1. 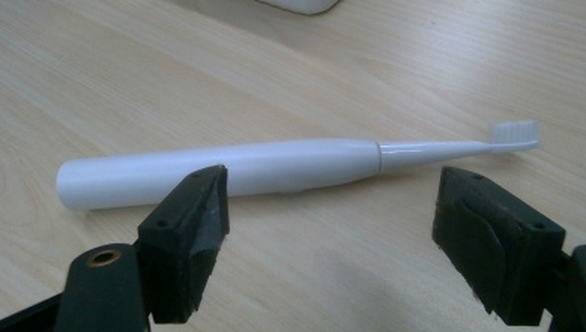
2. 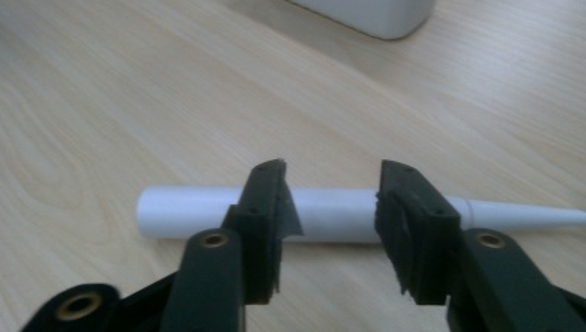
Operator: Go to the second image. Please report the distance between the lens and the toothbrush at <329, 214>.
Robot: 0.147 m.
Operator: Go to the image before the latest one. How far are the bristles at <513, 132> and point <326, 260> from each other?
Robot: 0.112 m.
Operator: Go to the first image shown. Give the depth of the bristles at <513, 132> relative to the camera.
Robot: 0.158 m.
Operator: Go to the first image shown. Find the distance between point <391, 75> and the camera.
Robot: 0.208 m.
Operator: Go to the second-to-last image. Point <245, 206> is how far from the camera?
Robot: 0.164 m.
